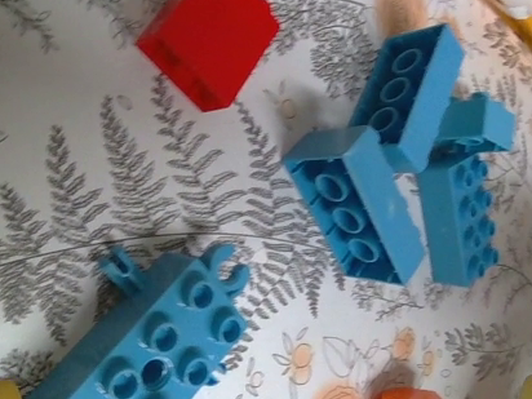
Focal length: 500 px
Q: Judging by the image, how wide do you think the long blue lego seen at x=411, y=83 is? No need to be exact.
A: 37 mm
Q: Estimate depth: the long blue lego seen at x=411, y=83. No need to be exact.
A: 210 mm
